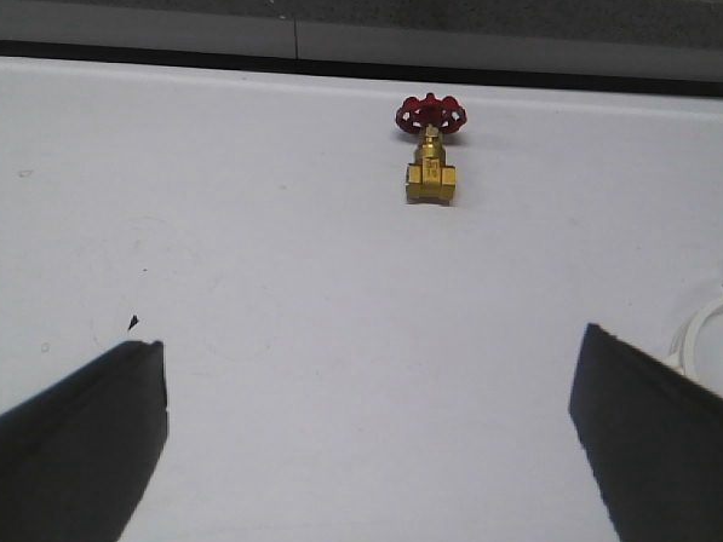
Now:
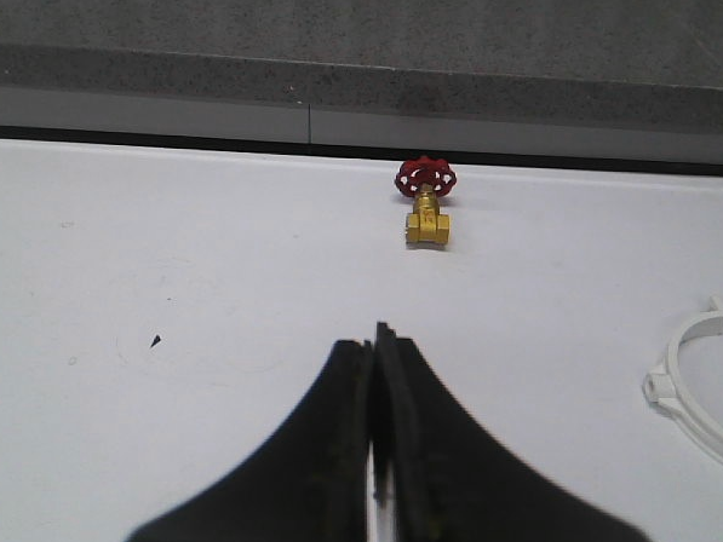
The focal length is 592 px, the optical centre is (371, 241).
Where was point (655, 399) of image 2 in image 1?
hidden
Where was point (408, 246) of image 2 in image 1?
[409, 200]
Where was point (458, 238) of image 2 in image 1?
[465, 189]
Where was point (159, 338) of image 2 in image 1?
[136, 318]
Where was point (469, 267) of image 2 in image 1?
[475, 228]
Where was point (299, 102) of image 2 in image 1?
[282, 17]
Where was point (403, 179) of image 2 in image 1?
[406, 116]
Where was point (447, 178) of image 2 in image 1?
[456, 116]
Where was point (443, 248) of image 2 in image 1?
[448, 203]
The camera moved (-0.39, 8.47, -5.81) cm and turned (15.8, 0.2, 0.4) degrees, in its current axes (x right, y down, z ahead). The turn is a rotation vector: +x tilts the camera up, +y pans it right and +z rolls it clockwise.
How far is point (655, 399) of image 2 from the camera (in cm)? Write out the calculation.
In image 1: hidden, so can't triangulate
Depth ≈ 37.7 cm
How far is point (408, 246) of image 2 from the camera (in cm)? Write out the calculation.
In image 1: (409, 200)
Lens distortion: small
With the camera's turn undone = (409, 200) rotated by (-15.8, -0.2, -0.4) degrees = (408, 365)
Shift in y = 365 - 246 = 119 px
Pixels from centre = 365 - 241 = 124 px
Depth = (focal length · move down - pixels from centre · move ahead) / shift = (592 · 8.47 - 124 · (-5.81)) / 119 = (5014.24 - (-720.44)) / 119 = 5734.68 / 119 = 48.2 cm
